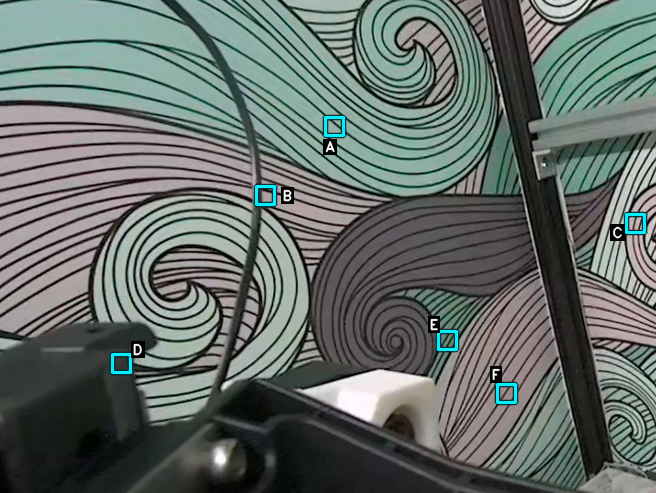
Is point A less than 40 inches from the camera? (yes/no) Yes.
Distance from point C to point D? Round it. 25 inches.
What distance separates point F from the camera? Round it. 30 inches.
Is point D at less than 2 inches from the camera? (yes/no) No.
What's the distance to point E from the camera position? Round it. 29 inches.
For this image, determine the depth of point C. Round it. 26 inches.
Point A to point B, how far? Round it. 4 inches.
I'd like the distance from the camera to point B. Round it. 27 inches.
